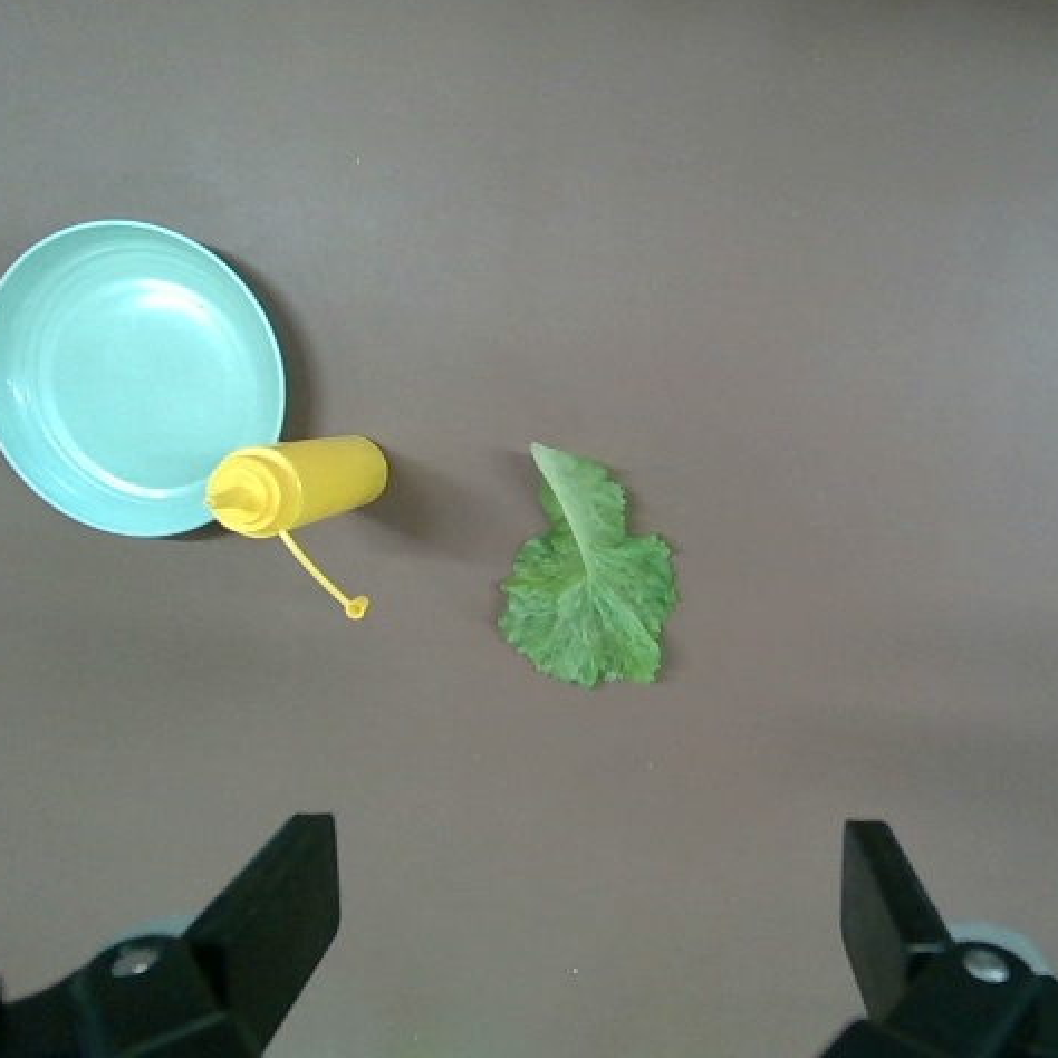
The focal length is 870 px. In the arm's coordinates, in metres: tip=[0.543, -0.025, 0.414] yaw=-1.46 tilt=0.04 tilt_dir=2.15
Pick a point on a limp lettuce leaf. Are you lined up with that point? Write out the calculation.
Limp lettuce leaf: pixel (585, 588)
Spot straight below the gripper: (654, 532)
Offset right in the picture: about -0.044 m
Offset up in the picture: about -0.033 m
Picture right, in the arm's axes = (cos(yaw), sin(yaw)) = (cos(-1.46), sin(-1.46)) = (0.111, -0.994)
Picture up, in the arm's axes = (-sin(yaw), cos(yaw)) = (0.994, 0.111)
Move = offset right * picture right + offset up * picture up = -0.044 * (0.111, -0.994) + (-0.033) * (0.994, 0.111) = (-0.038, 0.040) m
Target = tip + move = (0.543, -0.025) + (-0.038, 0.040) = (0.505, 0.015) m
Distance to move = sqrt((-0.038)^2 + 0.040^2) = 0.055 m
Lined up (within 0.02 m)? 0.055 >= 0.02, so no
